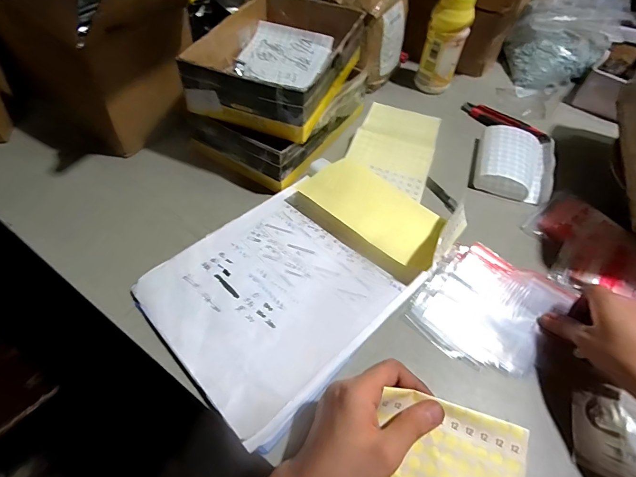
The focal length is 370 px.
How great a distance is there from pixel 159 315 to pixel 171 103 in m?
0.329

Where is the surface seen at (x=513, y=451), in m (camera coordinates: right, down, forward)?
(0.154, 0.169, 0.303)

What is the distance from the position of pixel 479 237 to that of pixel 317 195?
0.732 feet

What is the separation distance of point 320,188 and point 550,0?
2.027 ft

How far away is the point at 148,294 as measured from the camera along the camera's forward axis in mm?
401

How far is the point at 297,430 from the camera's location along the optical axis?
1.117ft

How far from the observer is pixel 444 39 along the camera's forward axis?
611 mm

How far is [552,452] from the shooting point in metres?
0.344

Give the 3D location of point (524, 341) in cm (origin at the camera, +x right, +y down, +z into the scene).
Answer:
(22.0, 10.9, 40.3)

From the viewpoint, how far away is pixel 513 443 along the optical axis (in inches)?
11.96

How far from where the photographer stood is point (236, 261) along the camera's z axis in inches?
17.20

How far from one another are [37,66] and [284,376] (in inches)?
20.45

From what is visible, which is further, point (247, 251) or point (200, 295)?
point (247, 251)

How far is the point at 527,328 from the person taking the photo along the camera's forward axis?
0.410m

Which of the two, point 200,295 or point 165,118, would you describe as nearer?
point 200,295

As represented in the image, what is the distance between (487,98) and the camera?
68.6 centimetres

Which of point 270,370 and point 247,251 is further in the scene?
point 247,251

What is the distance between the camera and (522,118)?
0.660m

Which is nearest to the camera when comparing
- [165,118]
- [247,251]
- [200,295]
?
[200,295]

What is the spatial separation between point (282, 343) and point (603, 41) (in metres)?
0.787

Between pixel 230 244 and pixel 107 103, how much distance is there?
25.6 cm

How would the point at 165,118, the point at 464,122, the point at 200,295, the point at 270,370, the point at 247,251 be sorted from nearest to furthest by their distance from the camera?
the point at 270,370 < the point at 200,295 < the point at 247,251 < the point at 165,118 < the point at 464,122

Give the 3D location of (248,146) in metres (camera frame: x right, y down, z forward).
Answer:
(-0.092, -0.122, 0.480)
